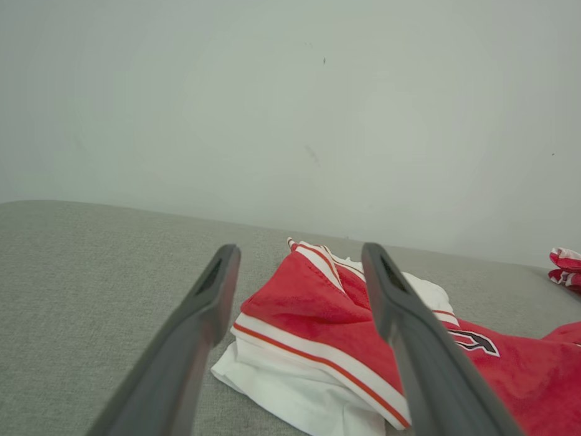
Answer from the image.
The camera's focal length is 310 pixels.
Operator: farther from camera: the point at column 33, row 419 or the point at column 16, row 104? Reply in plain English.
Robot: Probably the point at column 16, row 104.
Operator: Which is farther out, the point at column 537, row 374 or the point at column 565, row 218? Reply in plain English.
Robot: The point at column 565, row 218 is deeper.
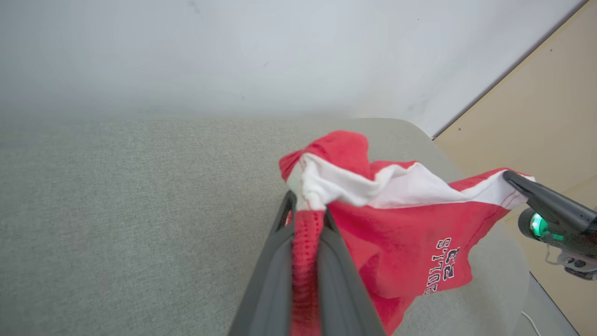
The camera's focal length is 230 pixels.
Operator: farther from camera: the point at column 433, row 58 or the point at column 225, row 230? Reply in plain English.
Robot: Probably the point at column 433, row 58.
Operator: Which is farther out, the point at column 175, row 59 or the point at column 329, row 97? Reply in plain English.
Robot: The point at column 329, row 97 is deeper.
